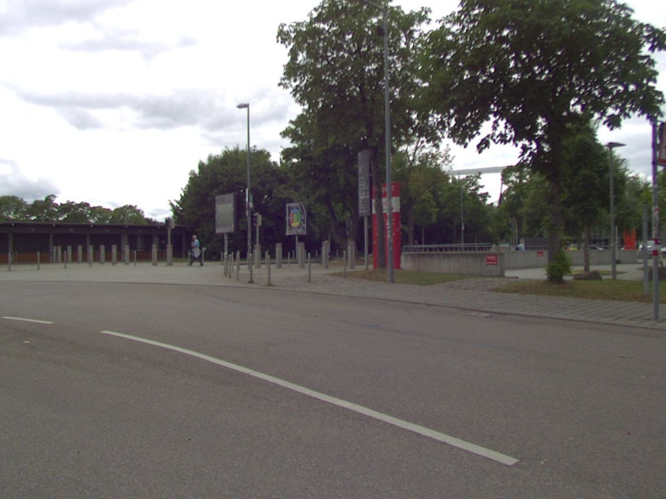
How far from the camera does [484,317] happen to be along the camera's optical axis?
9.61 meters

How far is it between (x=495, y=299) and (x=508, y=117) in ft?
19.1

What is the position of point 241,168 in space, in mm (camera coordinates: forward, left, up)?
(48529, 8329, 7175)

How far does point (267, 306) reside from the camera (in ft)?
36.7

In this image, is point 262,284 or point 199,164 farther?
point 199,164

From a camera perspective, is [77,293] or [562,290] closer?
[562,290]

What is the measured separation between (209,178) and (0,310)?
3974 centimetres

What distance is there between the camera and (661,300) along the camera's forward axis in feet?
36.0

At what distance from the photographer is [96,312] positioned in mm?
10391

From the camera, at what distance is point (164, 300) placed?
40.2 feet

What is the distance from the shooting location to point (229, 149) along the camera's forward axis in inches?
2067

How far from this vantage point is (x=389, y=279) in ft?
53.8

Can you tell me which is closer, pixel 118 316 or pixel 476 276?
pixel 118 316

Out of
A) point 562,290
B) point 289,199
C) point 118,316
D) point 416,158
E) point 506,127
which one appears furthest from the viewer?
point 289,199

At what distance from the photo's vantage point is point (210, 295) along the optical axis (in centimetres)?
1368

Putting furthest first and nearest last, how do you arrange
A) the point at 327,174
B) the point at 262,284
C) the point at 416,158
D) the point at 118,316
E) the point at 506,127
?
the point at 416,158 > the point at 327,174 > the point at 262,284 > the point at 506,127 > the point at 118,316

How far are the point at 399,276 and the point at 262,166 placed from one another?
3685 cm

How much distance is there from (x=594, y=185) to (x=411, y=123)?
30.8 ft

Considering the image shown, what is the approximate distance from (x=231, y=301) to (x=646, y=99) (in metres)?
10.9

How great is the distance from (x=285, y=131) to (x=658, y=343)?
29502mm

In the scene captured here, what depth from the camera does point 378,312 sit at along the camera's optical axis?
33.3 ft

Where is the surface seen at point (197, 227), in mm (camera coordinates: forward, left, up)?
(54747, 13953, 2229)

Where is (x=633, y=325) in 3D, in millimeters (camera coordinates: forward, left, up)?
(8543, -4525, -1115)
